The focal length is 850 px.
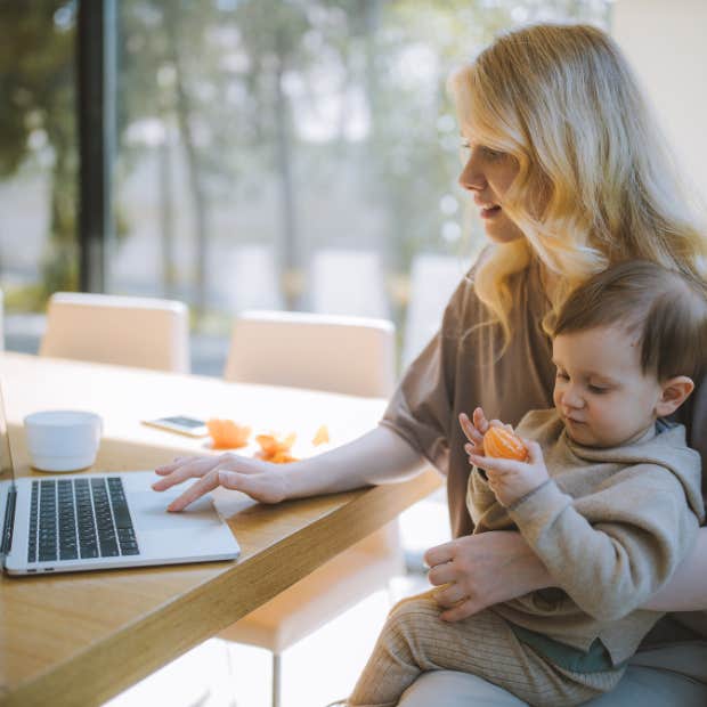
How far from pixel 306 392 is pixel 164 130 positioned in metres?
2.18

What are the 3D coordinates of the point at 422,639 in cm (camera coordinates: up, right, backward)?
(-39, 9, -115)

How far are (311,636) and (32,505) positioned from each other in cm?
164

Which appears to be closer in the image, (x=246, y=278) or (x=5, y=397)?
(x=5, y=397)

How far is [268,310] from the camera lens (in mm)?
3715

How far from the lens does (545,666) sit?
43.7 inches

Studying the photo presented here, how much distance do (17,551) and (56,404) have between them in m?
0.95

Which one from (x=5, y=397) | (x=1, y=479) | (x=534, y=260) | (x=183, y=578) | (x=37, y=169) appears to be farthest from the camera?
(x=37, y=169)

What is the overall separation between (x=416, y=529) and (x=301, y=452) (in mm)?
1897

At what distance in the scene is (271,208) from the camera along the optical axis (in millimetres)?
3613

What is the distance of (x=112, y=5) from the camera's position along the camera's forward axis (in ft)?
12.9

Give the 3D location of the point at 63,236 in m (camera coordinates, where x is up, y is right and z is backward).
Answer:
(0.57, -1.42, -4.16)

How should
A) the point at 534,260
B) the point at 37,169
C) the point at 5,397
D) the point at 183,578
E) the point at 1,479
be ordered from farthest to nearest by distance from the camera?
the point at 37,169 > the point at 5,397 > the point at 534,260 > the point at 1,479 > the point at 183,578

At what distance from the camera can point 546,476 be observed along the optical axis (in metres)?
1.01

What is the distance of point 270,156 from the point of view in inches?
141

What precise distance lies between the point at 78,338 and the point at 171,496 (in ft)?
5.27

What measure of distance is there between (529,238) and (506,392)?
29 centimetres

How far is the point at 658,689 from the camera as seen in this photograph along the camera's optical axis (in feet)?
3.82

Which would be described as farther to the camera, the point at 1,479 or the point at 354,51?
the point at 354,51

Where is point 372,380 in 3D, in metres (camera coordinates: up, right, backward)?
(-0.07, 0.05, -2.20)

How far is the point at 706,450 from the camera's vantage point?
1.19 meters

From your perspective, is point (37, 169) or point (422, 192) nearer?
point (422, 192)

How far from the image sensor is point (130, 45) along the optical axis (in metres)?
3.91
